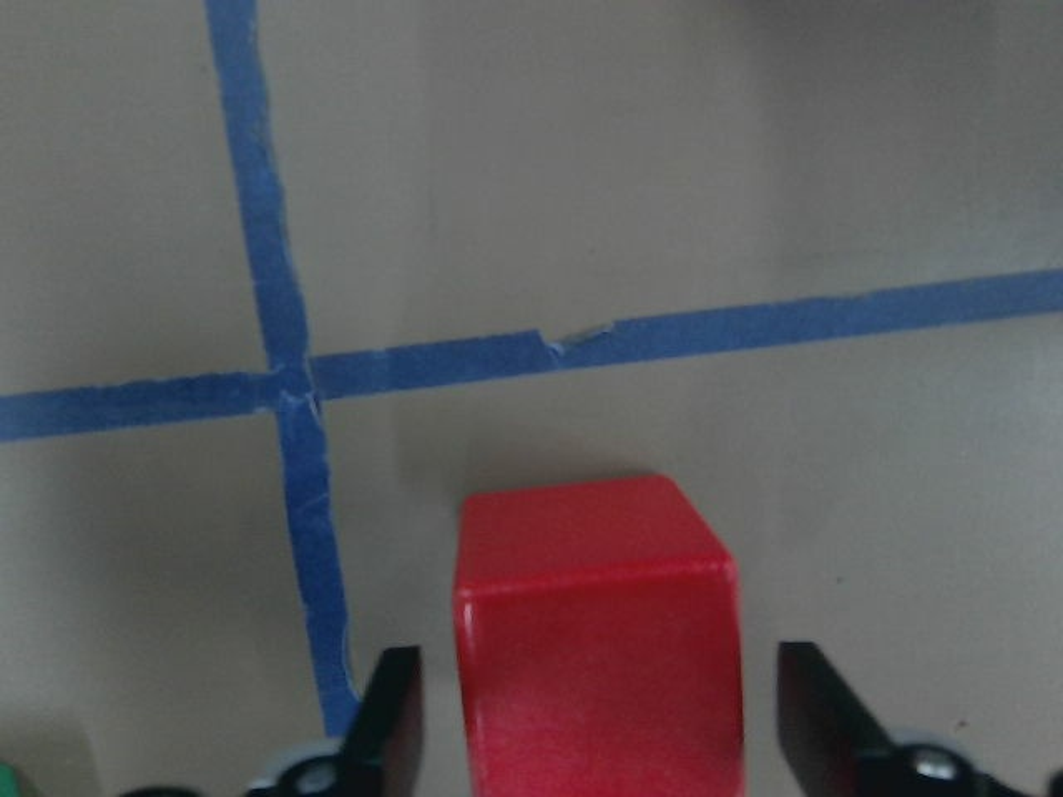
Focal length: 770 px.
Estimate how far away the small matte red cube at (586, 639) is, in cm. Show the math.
Real size ~ 4.9 cm
Endpoints: (456, 645), (739, 634)
Size in the image = sqrt((739 - 456)**2 + (645 - 634)**2) = 283 px
Distance from the camera = focal length * real size / size in the image = 770 * 4.9 / 283 = 13.3 cm
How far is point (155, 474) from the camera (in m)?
0.170
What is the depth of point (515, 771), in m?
0.134
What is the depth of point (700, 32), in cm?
15.9
